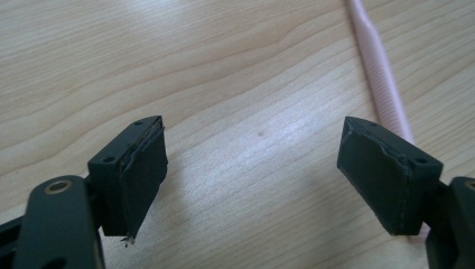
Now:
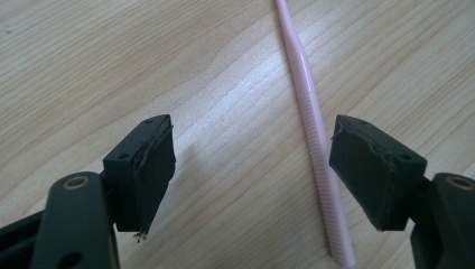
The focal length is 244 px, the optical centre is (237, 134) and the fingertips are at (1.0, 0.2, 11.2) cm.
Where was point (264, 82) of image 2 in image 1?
[334, 59]
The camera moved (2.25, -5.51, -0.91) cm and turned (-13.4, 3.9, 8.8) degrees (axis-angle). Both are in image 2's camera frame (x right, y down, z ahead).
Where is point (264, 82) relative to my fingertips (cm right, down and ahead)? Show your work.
Match in image 1: (334, 59)
Lens distortion: small
With the camera's turn undone = (334, 59) rotated by (13.4, -3.9, -8.8) degrees = (307, -21)
Disparity in y = -21 - 82 = -103 px
Pixels from centre = -21 - 134 = -155 px
Depth = (focal length * move down - pixels from centre * move ahead) / disparity = (244 * (-5.51) - (-155) * (-0.91)) / (-103) = (-1344.44 - 141.05) / (-103) = -1485.49 / (-103) = 14.4 cm
Right of the camera = (x - centre x) * depth / focal length = (264 - 237) * 14.4 / 244 = 1.6 cm
Down from the camera = (y - centre y) * depth / focal length = (82 - 134) * 14.4 / 244 = -3.1 cm
Offset = (right, down, depth) - fingertips = (1.6, -3.1, 14.4) - (1.0, 0.2, 11.2) = (0.6, -3.3, 3.2) cm
Between the fingers? no
